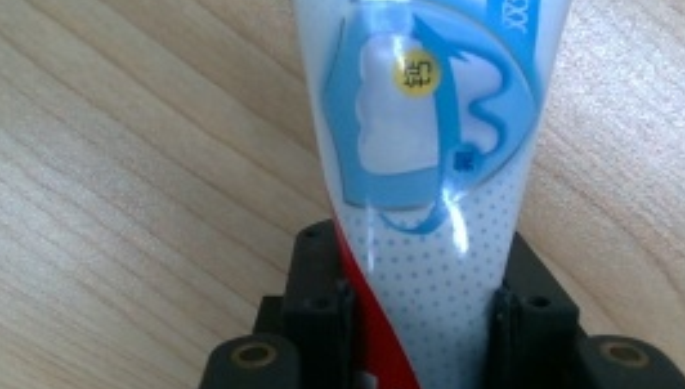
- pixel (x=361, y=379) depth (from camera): 7.9 cm
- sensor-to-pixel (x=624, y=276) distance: 11.3 cm
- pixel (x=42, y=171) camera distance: 12.0 cm
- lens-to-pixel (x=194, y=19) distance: 11.1 cm
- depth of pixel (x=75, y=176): 12.0 cm
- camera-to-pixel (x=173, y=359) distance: 12.6 cm
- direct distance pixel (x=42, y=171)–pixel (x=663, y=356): 11.9 cm
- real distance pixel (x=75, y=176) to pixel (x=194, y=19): 4.2 cm
